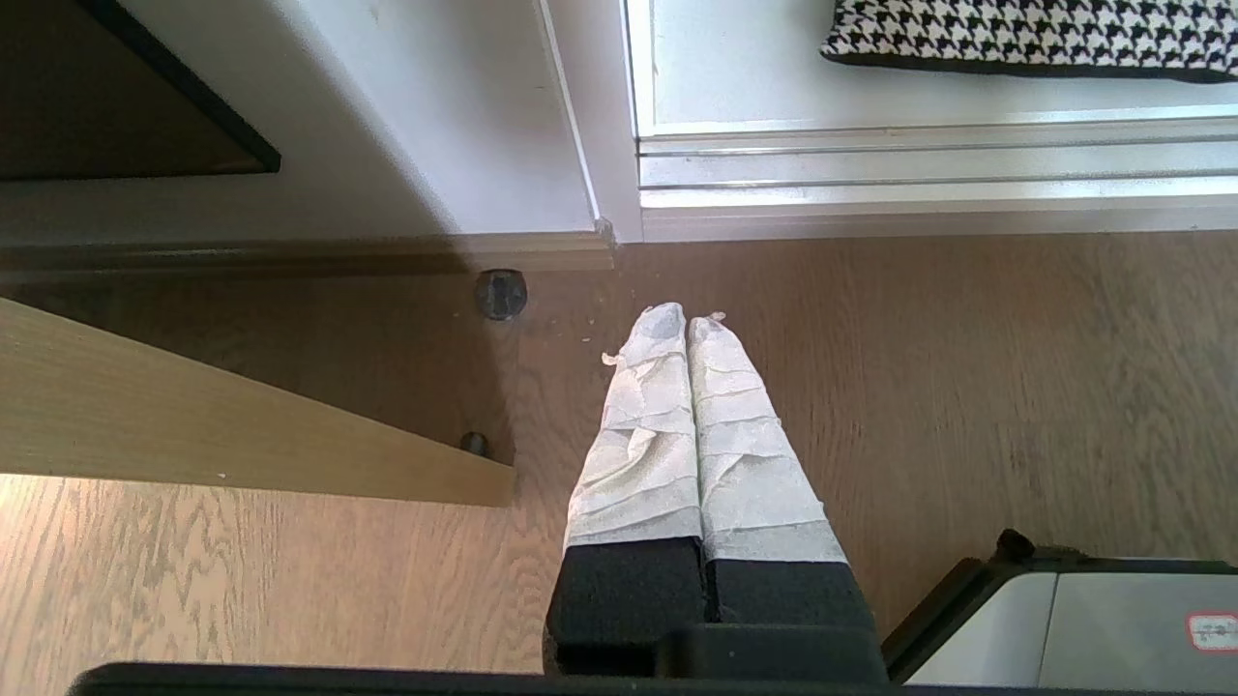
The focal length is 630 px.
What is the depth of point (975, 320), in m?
0.711
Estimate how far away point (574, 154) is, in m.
0.553
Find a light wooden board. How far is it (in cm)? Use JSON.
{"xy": [221, 415], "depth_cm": 23.7}
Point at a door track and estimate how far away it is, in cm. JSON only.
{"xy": [928, 160], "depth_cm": 68.5}
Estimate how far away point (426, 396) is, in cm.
72.9
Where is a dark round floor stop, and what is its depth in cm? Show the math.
Position in the image: (501, 294)
Edge pixels: (475, 295), (527, 295)
Apparent size = 527 − 475 = 52 px
Real size ≈ 6.3 cm
Depth = focal length × real size / apparent size = 630 × 6.3 / 52 = 76.3 cm
